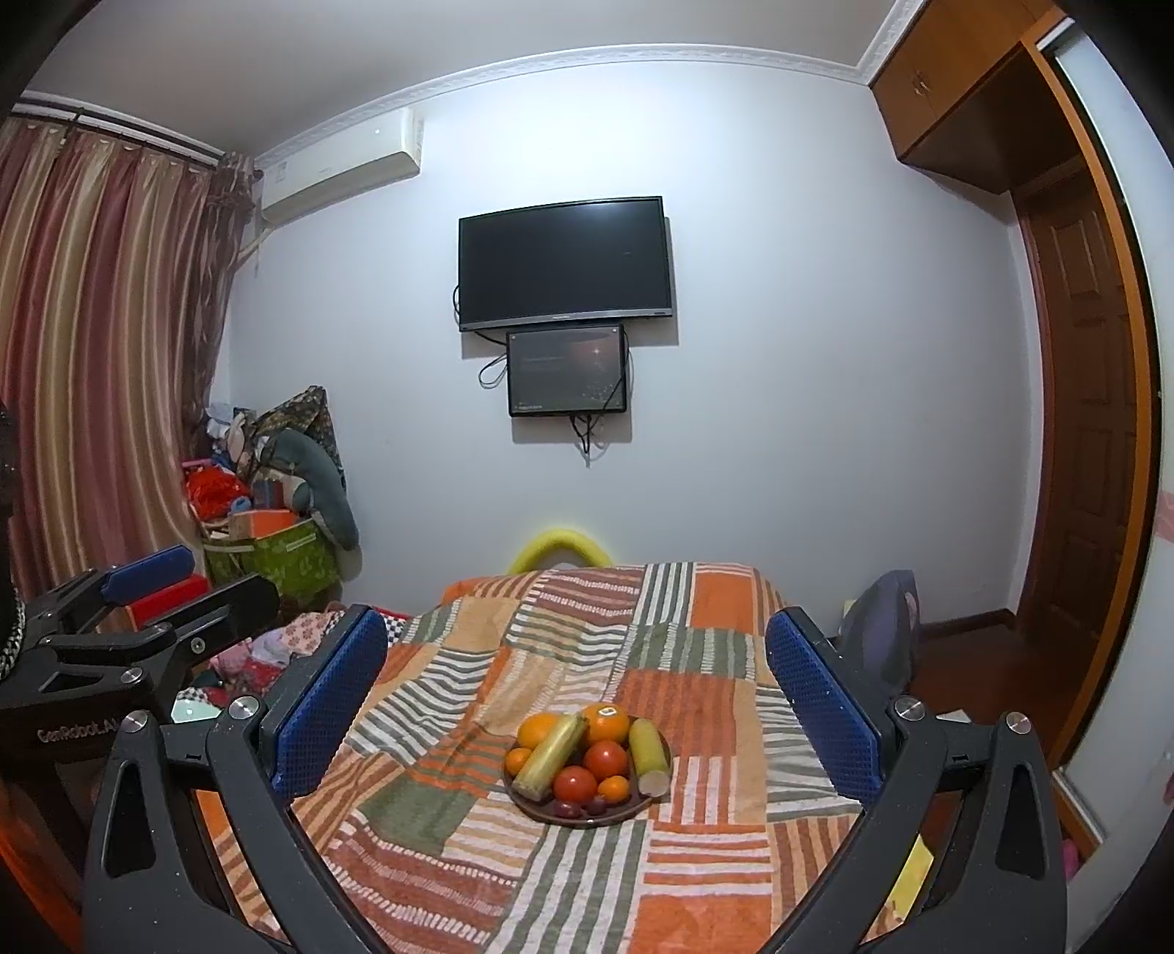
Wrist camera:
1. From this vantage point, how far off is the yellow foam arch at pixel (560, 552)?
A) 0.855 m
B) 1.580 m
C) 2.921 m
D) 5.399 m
B) 1.580 m
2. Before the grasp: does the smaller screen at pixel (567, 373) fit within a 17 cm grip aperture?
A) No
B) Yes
A) No
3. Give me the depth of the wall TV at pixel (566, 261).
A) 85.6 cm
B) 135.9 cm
B) 135.9 cm
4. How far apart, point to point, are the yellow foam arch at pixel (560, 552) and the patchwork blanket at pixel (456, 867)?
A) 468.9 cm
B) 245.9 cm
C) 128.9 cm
C) 128.9 cm
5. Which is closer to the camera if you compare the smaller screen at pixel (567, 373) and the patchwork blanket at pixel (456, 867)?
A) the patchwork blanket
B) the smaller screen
A) the patchwork blanket
